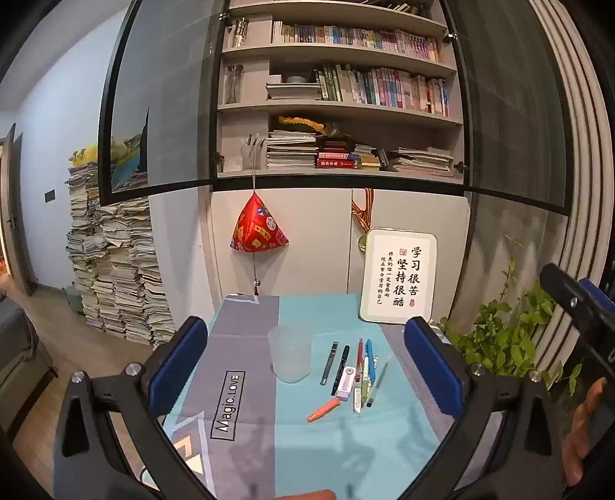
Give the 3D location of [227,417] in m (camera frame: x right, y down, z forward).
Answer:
(-0.133, 0.272, 0.298)

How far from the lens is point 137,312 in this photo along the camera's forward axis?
1000 mm

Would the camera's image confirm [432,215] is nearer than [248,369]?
No

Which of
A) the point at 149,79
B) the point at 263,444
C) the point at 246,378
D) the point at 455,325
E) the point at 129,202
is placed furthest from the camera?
the point at 455,325

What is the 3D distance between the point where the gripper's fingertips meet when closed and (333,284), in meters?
0.804

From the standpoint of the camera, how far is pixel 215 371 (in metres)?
0.397

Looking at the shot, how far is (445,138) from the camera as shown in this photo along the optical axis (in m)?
0.887

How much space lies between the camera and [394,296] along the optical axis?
0.563 m

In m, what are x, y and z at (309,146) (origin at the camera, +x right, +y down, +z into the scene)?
(0.003, -0.389, 0.820)

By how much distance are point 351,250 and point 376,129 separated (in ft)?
1.982

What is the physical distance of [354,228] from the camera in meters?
0.852

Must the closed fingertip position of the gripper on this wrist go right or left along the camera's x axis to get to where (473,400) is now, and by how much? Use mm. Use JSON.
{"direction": "right", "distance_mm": 54}

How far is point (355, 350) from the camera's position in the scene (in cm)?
47.2

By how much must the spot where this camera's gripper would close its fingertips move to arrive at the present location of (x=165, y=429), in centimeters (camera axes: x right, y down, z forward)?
(-23.1, 25.4, 11.4)

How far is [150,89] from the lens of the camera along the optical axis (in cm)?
58.8

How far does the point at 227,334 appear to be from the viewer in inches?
20.34

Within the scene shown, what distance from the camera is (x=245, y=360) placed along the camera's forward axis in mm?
440

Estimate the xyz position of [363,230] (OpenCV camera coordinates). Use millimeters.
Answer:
(201, -75, 855)

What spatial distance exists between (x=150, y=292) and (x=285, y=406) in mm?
982

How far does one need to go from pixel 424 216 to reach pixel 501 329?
1.692ft

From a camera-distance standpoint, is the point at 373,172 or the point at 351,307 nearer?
the point at 351,307

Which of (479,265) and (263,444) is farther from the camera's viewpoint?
(479,265)

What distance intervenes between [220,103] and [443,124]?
3.085 ft

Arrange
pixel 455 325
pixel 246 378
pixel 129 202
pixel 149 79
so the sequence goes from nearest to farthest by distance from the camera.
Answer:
pixel 246 378, pixel 149 79, pixel 129 202, pixel 455 325

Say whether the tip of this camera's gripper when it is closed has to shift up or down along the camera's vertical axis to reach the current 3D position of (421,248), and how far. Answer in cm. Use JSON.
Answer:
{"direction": "up", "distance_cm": 4.1}

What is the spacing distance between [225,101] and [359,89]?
1.830 ft

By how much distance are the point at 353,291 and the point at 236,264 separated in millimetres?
480
